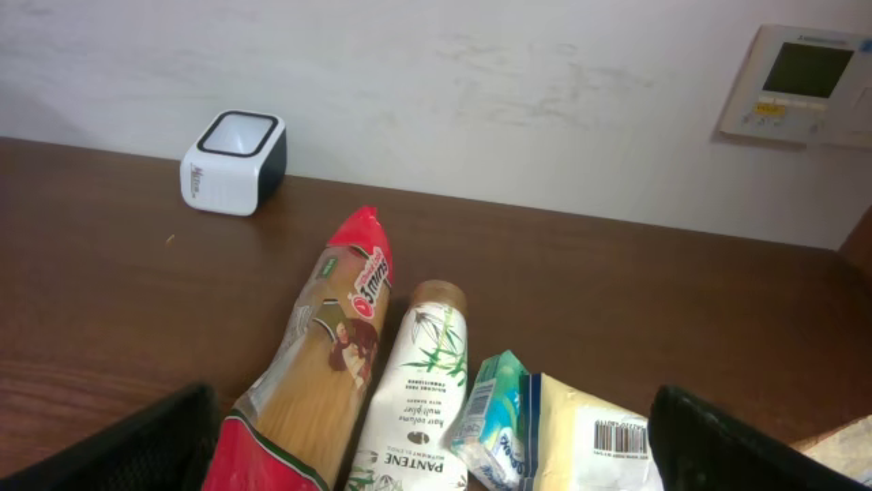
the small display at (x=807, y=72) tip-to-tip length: 3.1 inches
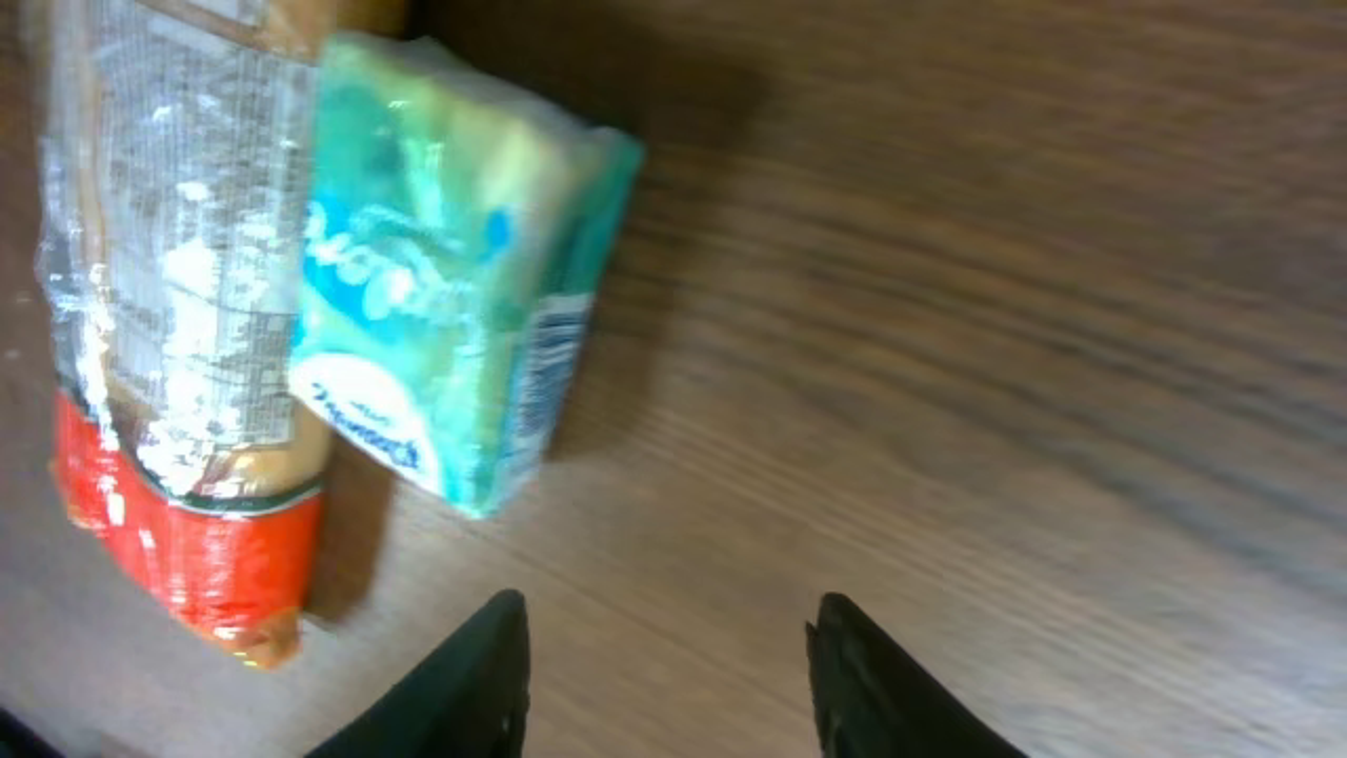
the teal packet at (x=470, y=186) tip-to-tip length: 2.9 inches
